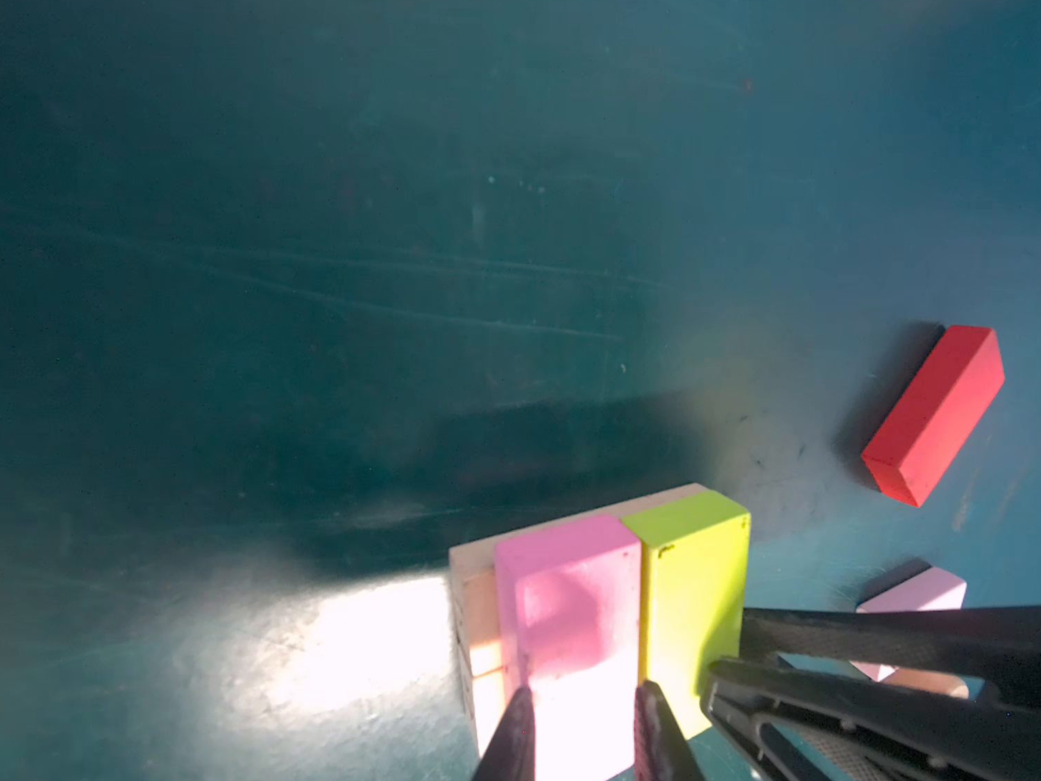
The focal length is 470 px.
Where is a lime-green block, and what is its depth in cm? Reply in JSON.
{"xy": [690, 585], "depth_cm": 11.1}
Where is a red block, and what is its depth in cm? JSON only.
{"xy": [937, 412], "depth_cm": 16.8}
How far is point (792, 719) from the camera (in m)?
0.116
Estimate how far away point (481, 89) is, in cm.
9.0
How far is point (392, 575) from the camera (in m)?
0.108
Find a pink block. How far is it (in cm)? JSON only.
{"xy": [569, 606], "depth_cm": 9.8}
